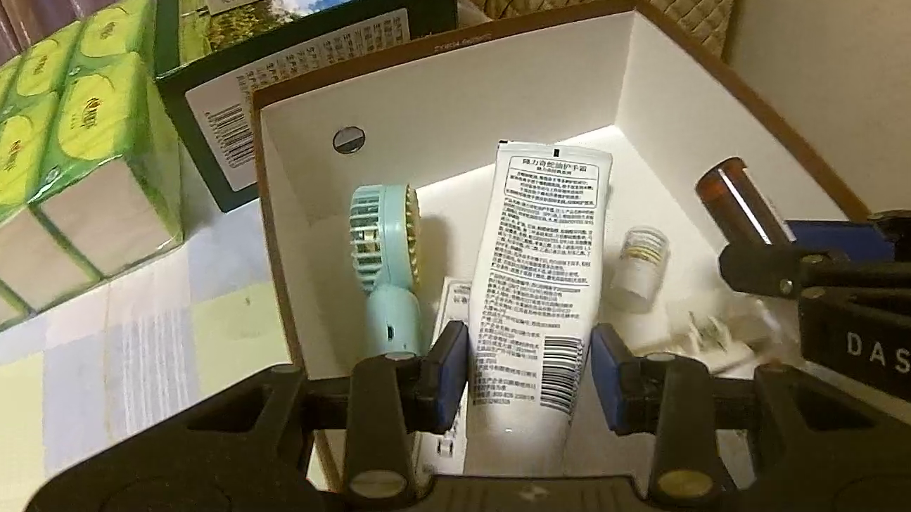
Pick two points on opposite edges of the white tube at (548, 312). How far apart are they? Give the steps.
Physical size ≈ 3.7 cm
Edge pixels: (470, 306), (595, 316)
Apparent size = sqrt((595 - 470)^2 + (316 - 306)^2) = 125 px
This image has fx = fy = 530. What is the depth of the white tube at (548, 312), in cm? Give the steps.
Depth = focal length * physical size / apparent size = 530 * 3.7 / 125 = 15.7 cm
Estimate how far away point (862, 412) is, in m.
0.069
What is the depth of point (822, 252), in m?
0.152
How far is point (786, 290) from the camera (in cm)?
15.7
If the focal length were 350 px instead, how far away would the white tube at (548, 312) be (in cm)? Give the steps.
Depth = focal length * physical size / apparent size = 350 * 3.7 / 125 = 10.4 cm
